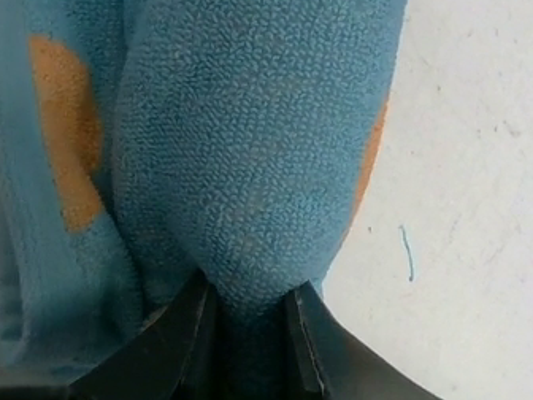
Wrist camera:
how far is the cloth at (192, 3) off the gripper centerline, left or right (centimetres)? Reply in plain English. Best guess: 1.1 cm left.
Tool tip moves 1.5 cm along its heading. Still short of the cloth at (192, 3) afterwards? yep
